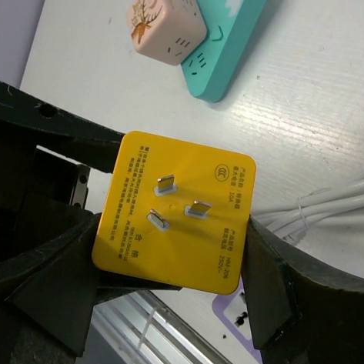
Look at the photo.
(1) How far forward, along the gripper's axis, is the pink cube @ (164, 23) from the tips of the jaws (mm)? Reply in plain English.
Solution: Looking down the gripper's axis, the fingertips are behind the pink cube @ (164, 23) by 212 mm.
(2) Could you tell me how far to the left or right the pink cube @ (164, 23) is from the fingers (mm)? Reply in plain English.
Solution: The side-to-side move that centers the gripper on the pink cube @ (164, 23) is 12 mm to the left.
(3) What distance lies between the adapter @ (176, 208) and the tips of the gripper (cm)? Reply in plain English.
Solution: The gap between the jaw tips and the adapter @ (176, 208) is about 2.7 cm.
